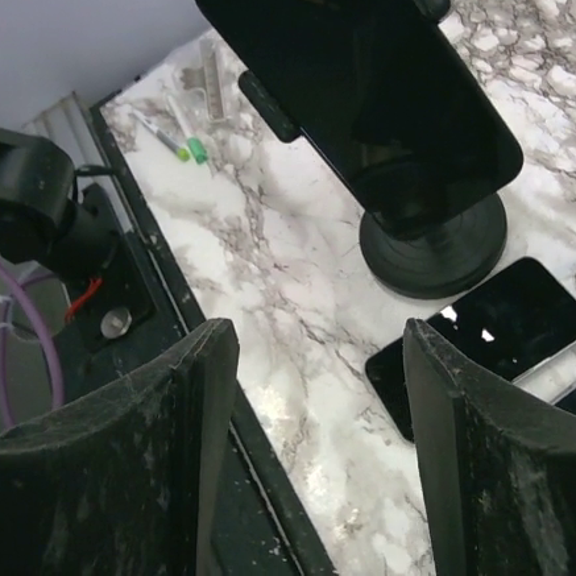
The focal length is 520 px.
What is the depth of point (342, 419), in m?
0.360
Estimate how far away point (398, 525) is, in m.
0.317
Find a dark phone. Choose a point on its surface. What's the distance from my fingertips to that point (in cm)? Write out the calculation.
Where the fingertips would meet: at (317, 331), depth ≈ 14.9 cm
Dark phone: at (364, 71), depth ≈ 21.2 cm
Forward = object depth − fingertip depth = 21.2 − 14.9 = 6.3 cm
Right of the fingertips ≈ 1.7 cm
Down from the fingertips ≈ -9.8 cm
Distance = √(forward² + right² + down²) = √(6.3² + 1.7² + (-9.8)²) = 11.8 cm
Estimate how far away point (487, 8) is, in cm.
51.1
